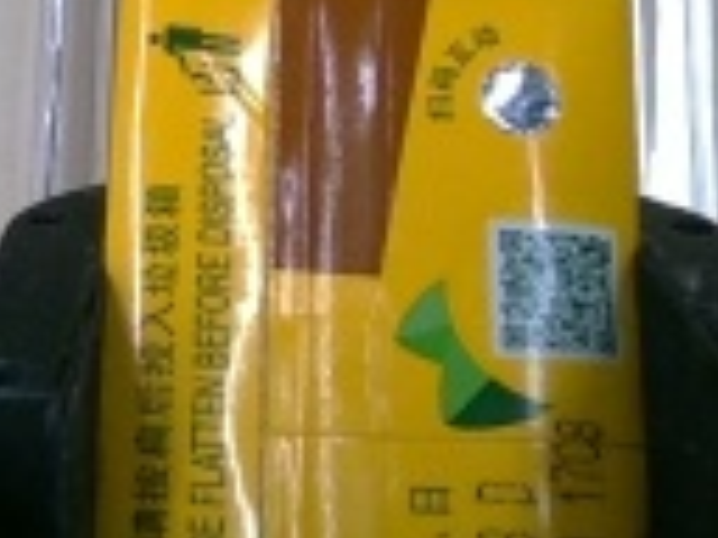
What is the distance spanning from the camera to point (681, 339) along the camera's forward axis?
2.86 inches

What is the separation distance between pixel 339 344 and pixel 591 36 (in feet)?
0.09

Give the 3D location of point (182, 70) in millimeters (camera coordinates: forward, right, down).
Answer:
(76, -11, -13)

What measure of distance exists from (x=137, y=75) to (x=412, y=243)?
20mm

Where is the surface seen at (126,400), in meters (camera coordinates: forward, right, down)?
(0.073, -0.014, 0.008)

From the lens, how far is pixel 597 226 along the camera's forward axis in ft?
0.26

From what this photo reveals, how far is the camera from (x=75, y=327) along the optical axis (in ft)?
0.23

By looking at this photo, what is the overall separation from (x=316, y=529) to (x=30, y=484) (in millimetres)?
18

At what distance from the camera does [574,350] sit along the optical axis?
0.251ft

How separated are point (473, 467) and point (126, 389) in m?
0.02

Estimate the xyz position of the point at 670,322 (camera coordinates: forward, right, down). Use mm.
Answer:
(74, 18, 3)

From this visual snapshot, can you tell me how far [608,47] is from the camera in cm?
8.1

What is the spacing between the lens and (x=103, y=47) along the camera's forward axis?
0.807 feet

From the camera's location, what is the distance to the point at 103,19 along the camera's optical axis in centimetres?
24.7

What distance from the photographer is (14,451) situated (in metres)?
0.06

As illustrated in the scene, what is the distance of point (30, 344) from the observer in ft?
0.22
